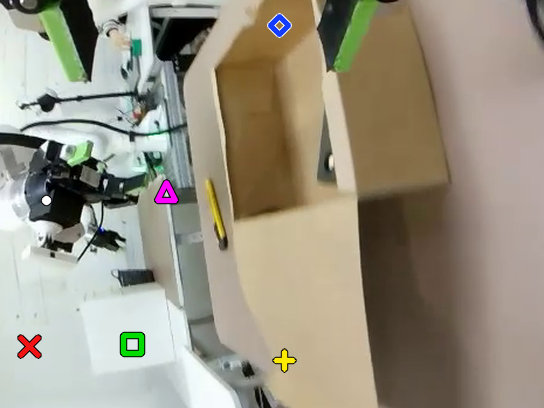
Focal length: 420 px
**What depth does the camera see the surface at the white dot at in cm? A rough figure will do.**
50 centimeters

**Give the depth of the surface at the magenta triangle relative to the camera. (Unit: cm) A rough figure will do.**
182 centimeters

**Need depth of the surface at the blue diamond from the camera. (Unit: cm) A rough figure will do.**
39 centimeters

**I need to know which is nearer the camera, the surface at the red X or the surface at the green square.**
the surface at the green square

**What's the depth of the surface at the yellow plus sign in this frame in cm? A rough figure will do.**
40 centimeters

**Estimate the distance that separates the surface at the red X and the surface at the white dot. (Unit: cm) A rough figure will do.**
278 centimeters

